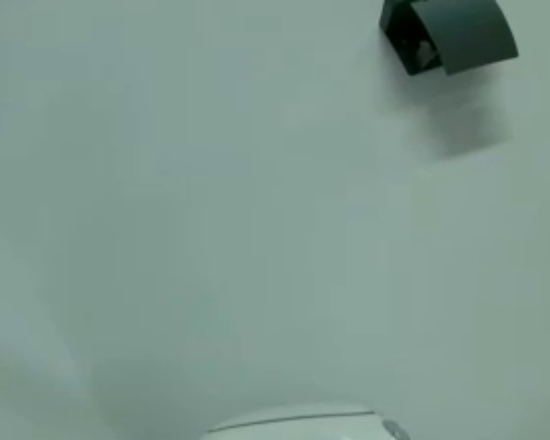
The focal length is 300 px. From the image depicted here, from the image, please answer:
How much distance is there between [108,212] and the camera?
0.64m

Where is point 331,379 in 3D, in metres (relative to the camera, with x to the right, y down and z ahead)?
(0.136, 0.315, 0.591)

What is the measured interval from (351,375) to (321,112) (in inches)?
19.21

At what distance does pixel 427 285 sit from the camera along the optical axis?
0.55 m

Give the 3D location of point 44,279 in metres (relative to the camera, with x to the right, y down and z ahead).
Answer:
(-0.651, 0.130, 0.693)

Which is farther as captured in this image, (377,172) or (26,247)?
(26,247)

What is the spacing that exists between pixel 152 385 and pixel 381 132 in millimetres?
762

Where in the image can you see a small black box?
[451,24]

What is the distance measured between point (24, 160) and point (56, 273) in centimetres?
33.4

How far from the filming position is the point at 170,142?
0.60 m

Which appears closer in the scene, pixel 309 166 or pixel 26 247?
pixel 309 166

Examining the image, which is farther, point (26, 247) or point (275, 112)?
point (26, 247)

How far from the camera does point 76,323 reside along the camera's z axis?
0.69 metres

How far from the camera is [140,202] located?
621mm

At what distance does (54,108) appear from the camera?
2.072 ft

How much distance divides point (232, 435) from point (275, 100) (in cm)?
55.0

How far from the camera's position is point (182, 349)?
640mm

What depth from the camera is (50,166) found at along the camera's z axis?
25.53 inches
